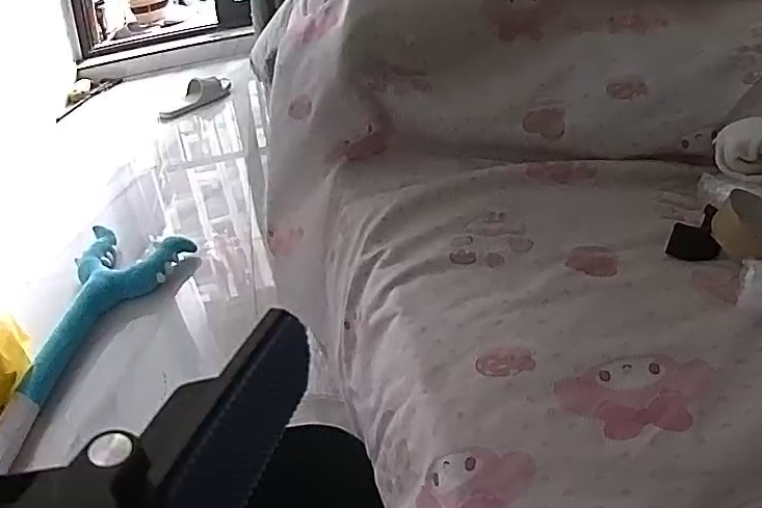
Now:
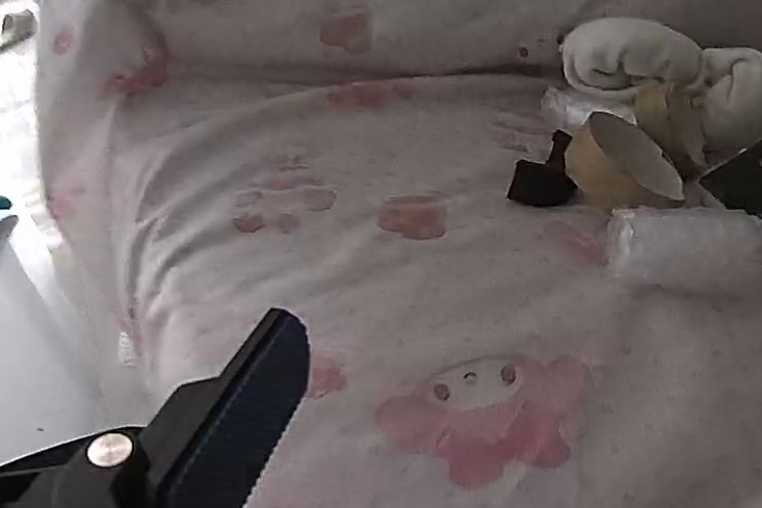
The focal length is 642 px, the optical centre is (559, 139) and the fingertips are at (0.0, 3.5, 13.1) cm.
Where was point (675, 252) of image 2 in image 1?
out of view
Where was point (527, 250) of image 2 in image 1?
[676, 289]
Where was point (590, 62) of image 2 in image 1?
[736, 152]
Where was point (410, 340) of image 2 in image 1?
[583, 342]
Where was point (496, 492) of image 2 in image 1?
[635, 444]
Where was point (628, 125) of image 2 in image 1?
[761, 200]
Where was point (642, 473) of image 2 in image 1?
[742, 441]
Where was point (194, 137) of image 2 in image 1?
[414, 195]
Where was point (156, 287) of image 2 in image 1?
[379, 301]
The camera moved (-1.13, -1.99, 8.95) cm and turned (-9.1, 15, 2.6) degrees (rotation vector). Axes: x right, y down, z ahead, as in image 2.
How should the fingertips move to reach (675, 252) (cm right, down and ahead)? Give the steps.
Same point in image 1: out of view, so can't triangulate
Depth by eye ≈ 23.4 cm
Right of the camera = (x − centre x) × depth ÷ focal length = (675 − 559) × 23.4 ÷ 642 = 4.2 cm
Down from the camera = (y − centre y) × depth ÷ focal length = (252 − 139) × 23.4 ÷ 642 = 4.1 cm
Offset = (right, down, depth) − fingertips = (4.2, 4.1, 23.4) − (0.0, 3.5, 13.1) = (4.2, 0.6, 10.3) cm
Is that point where the fingertips would close? no
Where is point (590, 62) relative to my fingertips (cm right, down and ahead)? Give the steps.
Same point in image 1: (736, 152)
Lens distortion: too large to triangulate
Depth by eye ≈ 32.2 cm
Right of the camera = (x − centre x) × depth ÷ focal length = (590 − 559) × 32.2 ÷ 642 = 1.6 cm
Down from the camera = (y − centre y) × depth ÷ focal length = (62 − 139) × 32.2 ÷ 642 = -3.9 cm
Offset = (right, down, depth) − fingertips = (1.6, -3.9, 32.2) − (0.0, 3.5, 13.1) = (1.6, -7.4, 19.1) cm
Is that point where the fingertips would close? no
